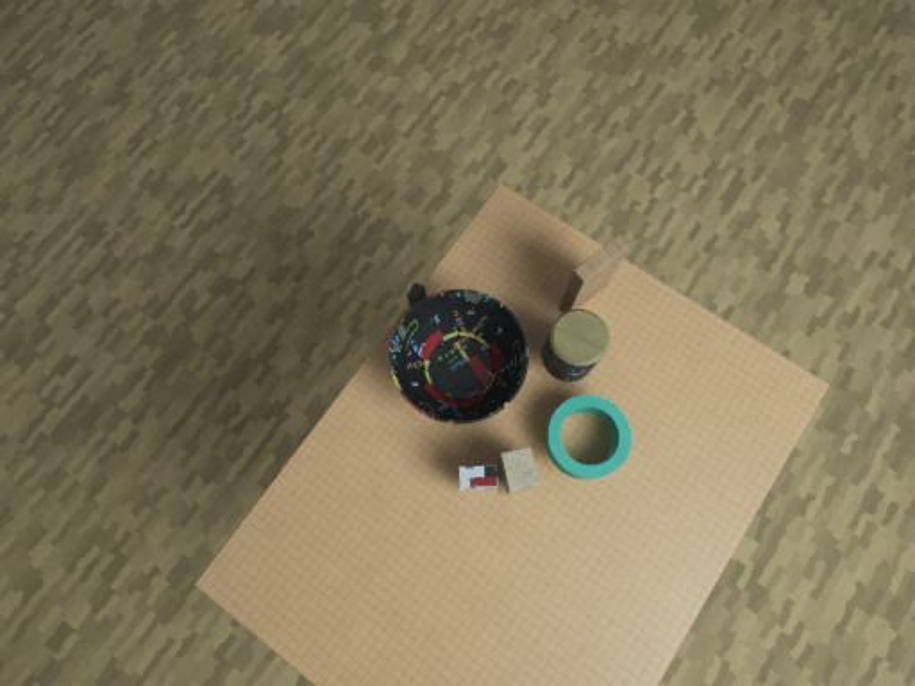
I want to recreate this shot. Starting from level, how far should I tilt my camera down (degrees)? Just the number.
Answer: 75
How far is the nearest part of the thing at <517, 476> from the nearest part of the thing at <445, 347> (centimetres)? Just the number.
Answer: 5
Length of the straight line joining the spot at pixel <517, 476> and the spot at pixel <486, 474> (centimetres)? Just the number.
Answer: 4
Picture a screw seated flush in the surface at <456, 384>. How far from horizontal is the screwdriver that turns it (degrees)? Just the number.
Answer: 90
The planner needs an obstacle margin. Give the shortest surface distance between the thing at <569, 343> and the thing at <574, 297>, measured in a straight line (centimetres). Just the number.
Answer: 2
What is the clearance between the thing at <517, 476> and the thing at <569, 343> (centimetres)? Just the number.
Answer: 11
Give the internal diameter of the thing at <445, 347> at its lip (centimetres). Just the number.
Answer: 17
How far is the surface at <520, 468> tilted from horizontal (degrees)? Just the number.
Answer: 0
